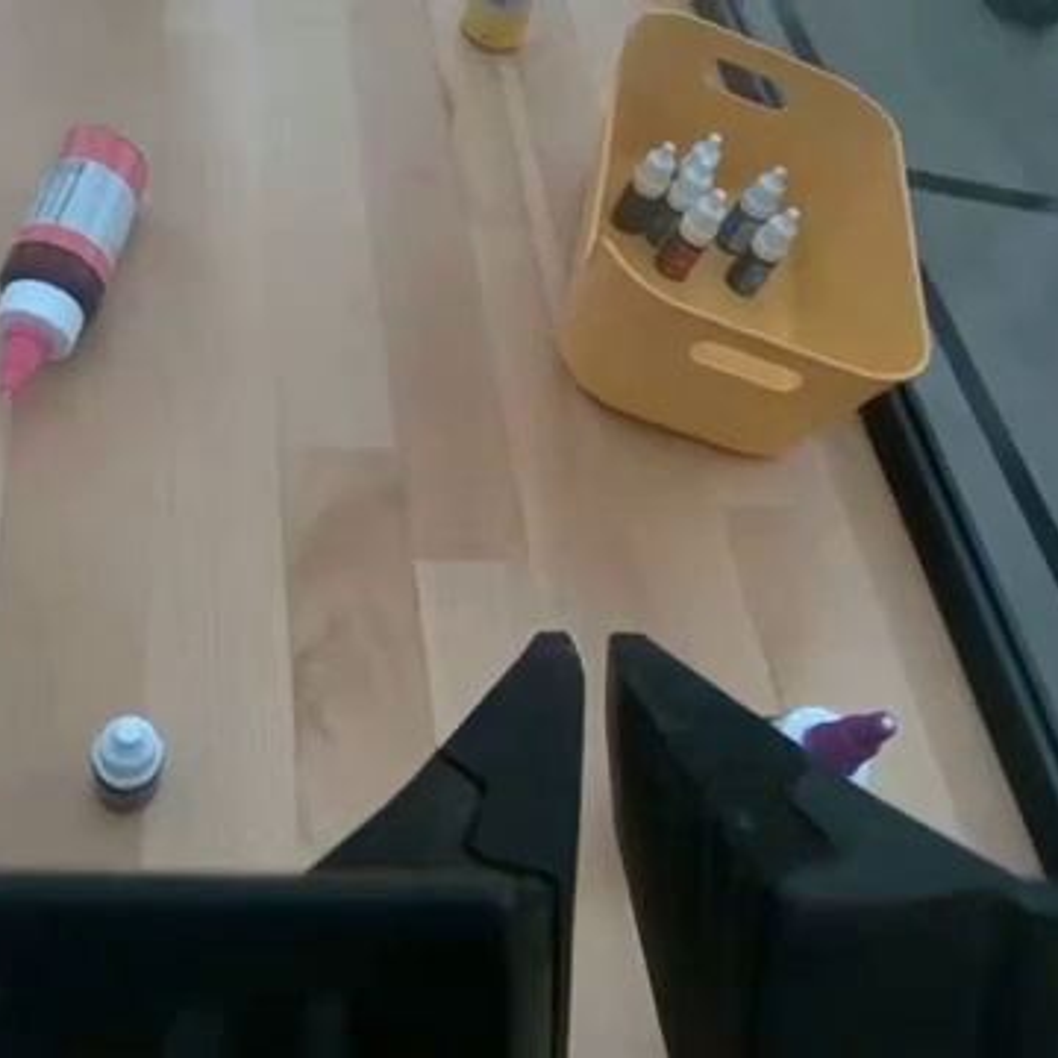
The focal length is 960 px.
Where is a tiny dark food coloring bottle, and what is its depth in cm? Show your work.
Pixel: (124, 753)
Opposite edges: (92, 752), (159, 775)
Size in pixels = √((159 − 92)² + (775 − 752)²) = 71 px
Actual size ≈ 1.9 cm
Distance = focal length × actual size / size in pixels = 960 × 1.9 / 71 = 25.7 cm
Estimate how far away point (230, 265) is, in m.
0.401
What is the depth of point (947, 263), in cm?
214.0
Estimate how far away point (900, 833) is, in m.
0.063
